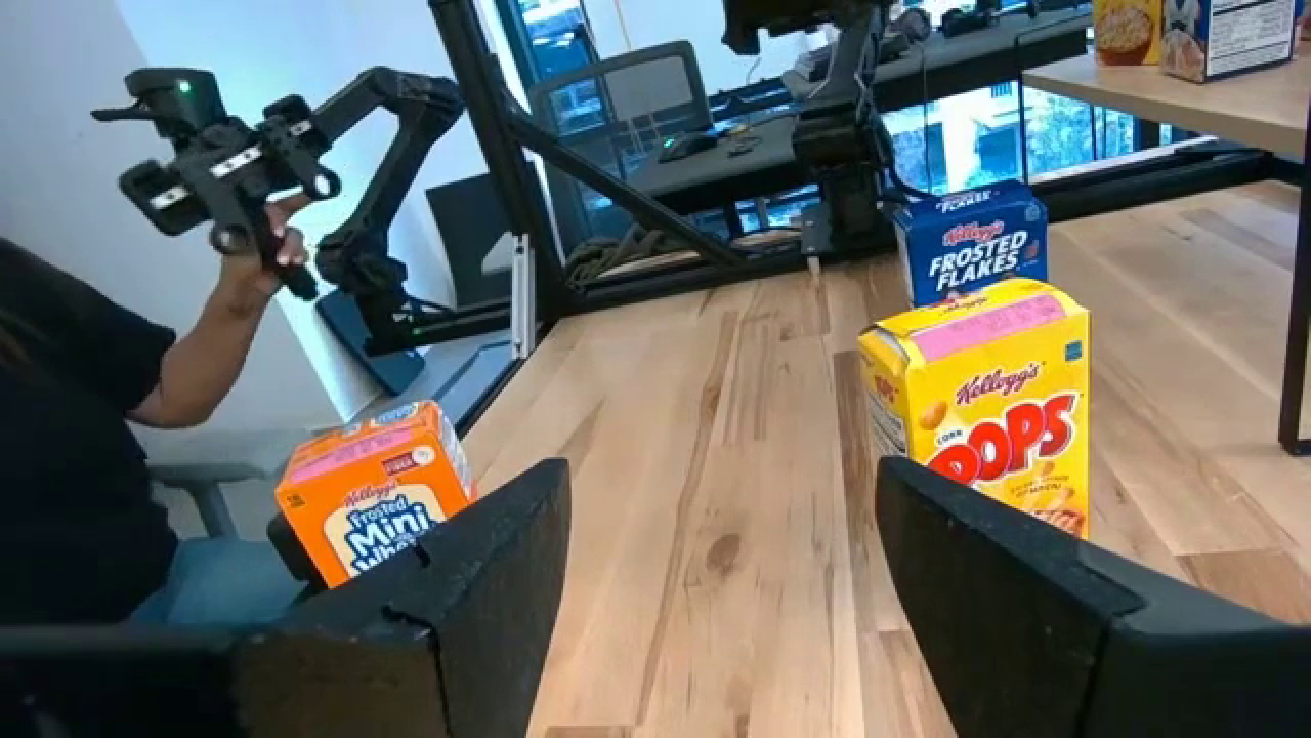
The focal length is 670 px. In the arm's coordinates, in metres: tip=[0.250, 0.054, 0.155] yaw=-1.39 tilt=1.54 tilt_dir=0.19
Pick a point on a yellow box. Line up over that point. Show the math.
Yellow box: pixel (984, 419)
Where the gripper would land: below the picture
Error right in the picture ≈ 0.089 m
Error up in the picture ≈ 0.128 m
Picture right, in the arm's axes = (cos(yaw), sin(yaw)) = (cos(-1.39), sin(-1.39)) = (0.180, -0.984)
Picture up, in the arm's axes = (-sin(yaw), cos(yaw)) = (0.984, 0.180)
Move = error right * picture right + error up * picture up = 0.089 * (0.180, -0.984) + 0.128 * (0.984, 0.180) = (0.142, -0.065) m
Goal = tip + move = (0.250, 0.054) + (0.142, -0.065) = (0.392, -0.011) m
Distance to move = sqrt(0.142^2 + (-0.065)^2) = 0.156 m
Lined up before the move (within 0.02 m)? 0.156 >= 0.02, so no
